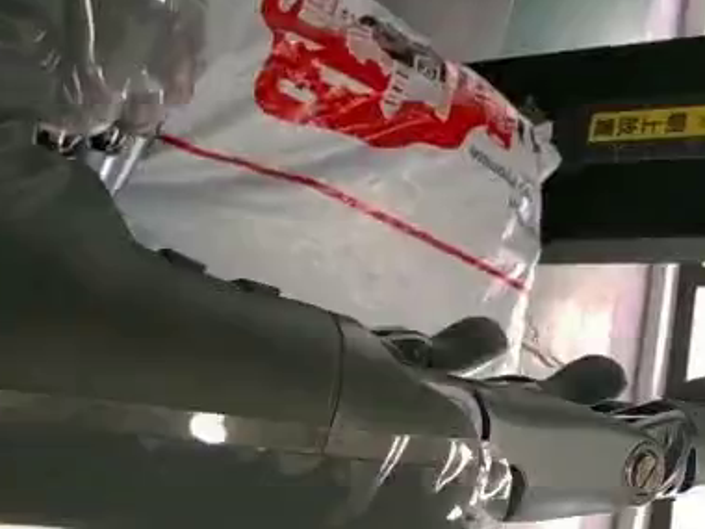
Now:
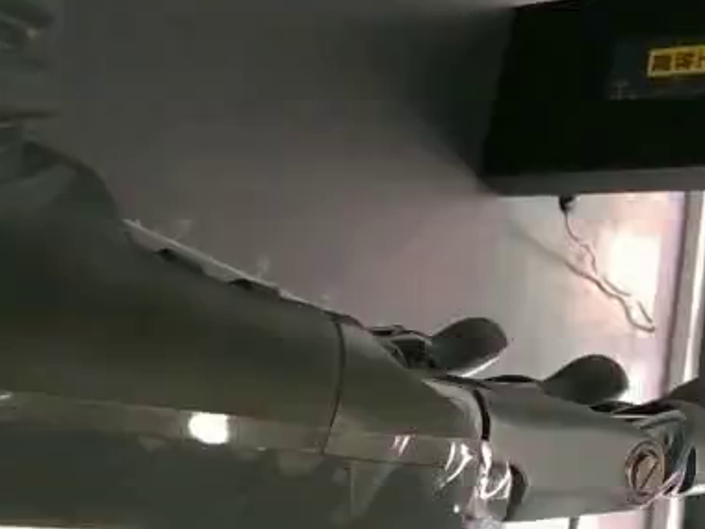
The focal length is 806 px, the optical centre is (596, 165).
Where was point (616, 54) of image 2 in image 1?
[558, 117]
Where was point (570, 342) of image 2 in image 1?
hidden
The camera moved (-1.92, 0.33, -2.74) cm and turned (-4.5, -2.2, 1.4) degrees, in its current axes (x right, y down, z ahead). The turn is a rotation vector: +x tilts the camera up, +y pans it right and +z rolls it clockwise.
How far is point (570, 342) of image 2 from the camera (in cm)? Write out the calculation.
In image 1: hidden, so can't triangulate
Estimated depth ≈ 78.4 cm
